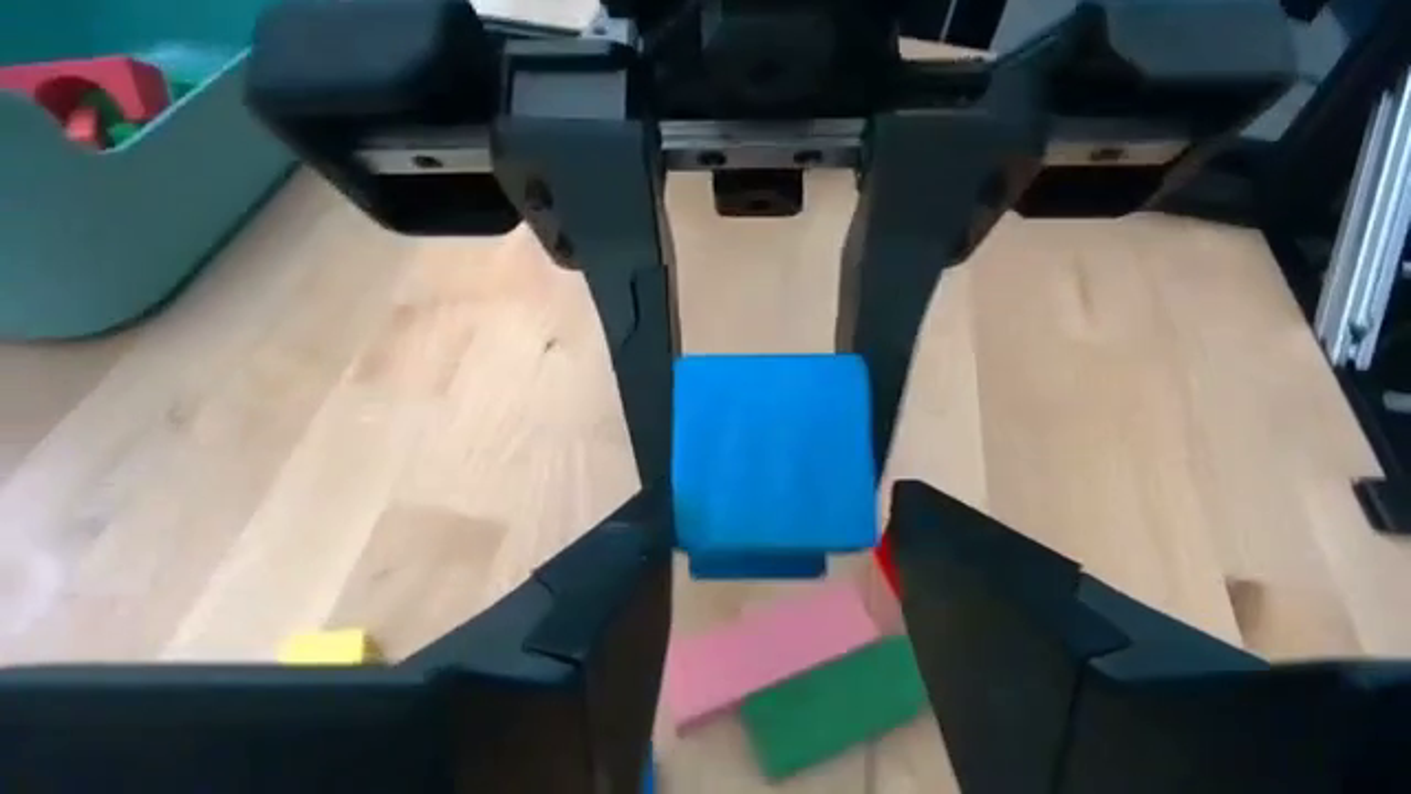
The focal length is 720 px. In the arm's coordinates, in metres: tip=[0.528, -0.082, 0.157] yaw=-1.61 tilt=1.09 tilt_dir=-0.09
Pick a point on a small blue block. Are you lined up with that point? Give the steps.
Small blue block: pixel (772, 431)
Going straight down, the gripper lands at: (777, 529)
Offset right in the image ≈ -0.002 m
Offset up in the image ≈ 0.008 m
Image right, in the arm's axes = (cos(yaw), sin(yaw)) = (cos(-1.61), sin(-1.61)) = (-0.039, -0.999)
Image up, in the arm's axes = (-sin(yaw), cos(yaw)) = (0.999, -0.039)
Move = offset right × image right + offset up × image up = -0.002 × (-0.039, -0.999) + 0.008 × (0.999, -0.039) = (0.008, 0.002) m
Target = tip + move = (0.528, -0.082) + (0.008, 0.002) = (0.536, -0.080) m
Length of the move = √(0.008² + 0.002²) = 0.008 m
Lined up (within 0.02 m)? 0.008 < 0.02, so yes
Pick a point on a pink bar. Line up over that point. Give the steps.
Pink bar: pixel (790, 636)
Going straight down, the gripper lands at: (777, 529)
Offset right in the image ≈ 0.030 m
Offset up in the image ≈ 0.044 m, ignoring height (the point only appears below the landing spot because of the viewpoint)
Image right, in the arm's axes = (cos(yaw), sin(yaw)) = (cos(-1.61), sin(-1.61)) = (-0.039, -0.999)
Image up, in the arm's axes = (-sin(yaw), cos(yaw)) = (0.999, -0.039)
Move = offset right × image right + offset up × image up = 0.030 × (-0.039, -0.999) + 0.044 × (0.999, -0.039) = (0.043, -0.032) m
Target = tip + move = (0.528, -0.082) + (0.043, -0.032) = (0.571, -0.114) m
Length of the move = √(0.043² + (-0.032)²) = 0.054 m
Already lined up (within 0.02 m)? 0.054 ≥ 0.02, so no
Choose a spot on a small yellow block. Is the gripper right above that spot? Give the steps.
Small yellow block: pixel (340, 647)
Going straight down, the gripper lands at: (777, 529)
Offset right in the image ≈ -0.115 m
Offset up in the image ≈ 0.035 m, ignoring height (the point only appears below the landing spot because of the viewpoint)
Image right, in the arm's axes = (cos(yaw), sin(yaw)) = (cos(-1.61), sin(-1.61)) = (-0.039, -0.999)
Image up, in the arm's axes = (-sin(yaw), cos(yaw)) = (0.999, -0.039)
Move = offset right × image right + offset up × image up = -0.115 × (-0.039, -0.999) + 0.035 × (0.999, -0.039) = (0.039, 0.114) m
Target = tip + move = (0.528, -0.082) + (0.039, 0.114) = (0.567, 0.032) m
Length of the move = √(0.039² + 0.114²) = 0.120 m
Lined up (within 0.02 m)? 0.120 ≥ 0.02, so no
